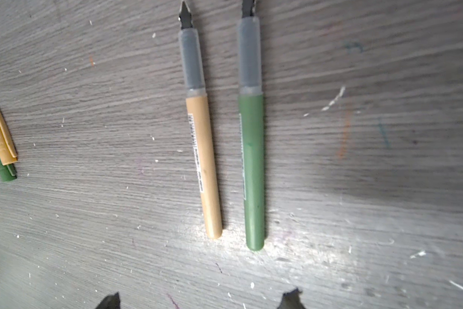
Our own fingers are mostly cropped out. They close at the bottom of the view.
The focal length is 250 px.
Need the left-right offset of the uncapped tan pen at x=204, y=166 wrt the fingertips. [centimeters] Leave out the unit. Positive means left.
-0.3
Guess how far the uncapped tan pen is from the lens. [centimeters] Leave out the unit.
14.1
In the gripper frame, how far must I translate up or down so I'm aligned with the uncapped tan pen? [centimeters] Leave out the unit. Use signs: + is up.
2.3
